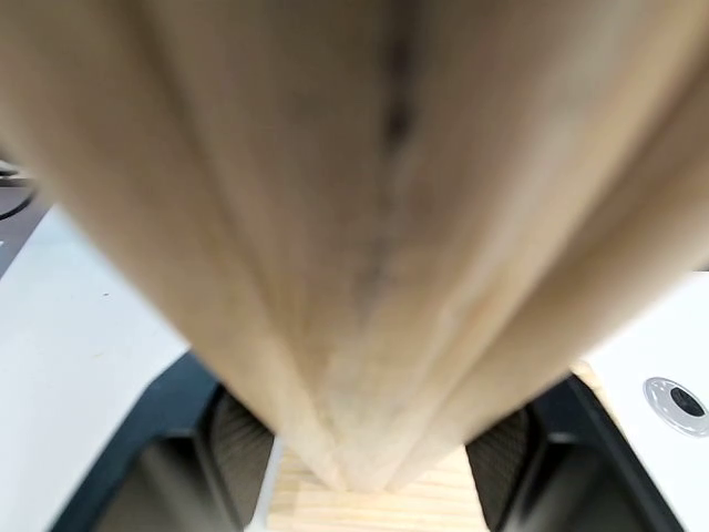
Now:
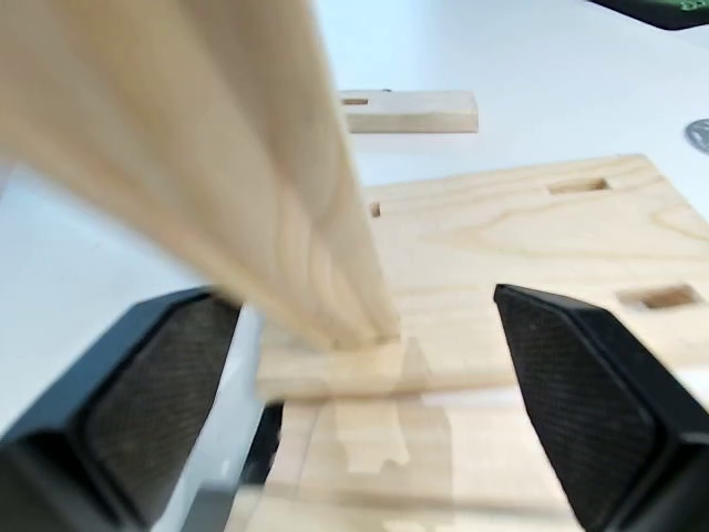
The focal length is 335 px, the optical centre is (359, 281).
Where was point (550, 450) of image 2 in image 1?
on the gripper
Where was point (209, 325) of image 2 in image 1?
on the gripper
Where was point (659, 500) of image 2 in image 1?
on the gripper
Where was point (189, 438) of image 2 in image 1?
on the gripper
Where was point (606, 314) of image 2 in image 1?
on the gripper
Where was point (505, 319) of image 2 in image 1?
on the gripper
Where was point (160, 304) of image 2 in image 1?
on the gripper
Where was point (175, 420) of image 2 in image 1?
on the gripper
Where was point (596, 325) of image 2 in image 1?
on the gripper
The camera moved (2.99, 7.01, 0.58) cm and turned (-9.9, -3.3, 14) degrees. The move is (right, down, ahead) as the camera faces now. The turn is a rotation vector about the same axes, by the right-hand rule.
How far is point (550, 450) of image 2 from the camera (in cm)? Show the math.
Same point in image 1: it moves with the camera, so can't triangulate
Estimated depth ≈ 7.4 cm
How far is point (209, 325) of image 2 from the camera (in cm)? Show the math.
Same point in image 1: it moves with the camera, so can't triangulate
Estimated depth ≈ 8.1 cm
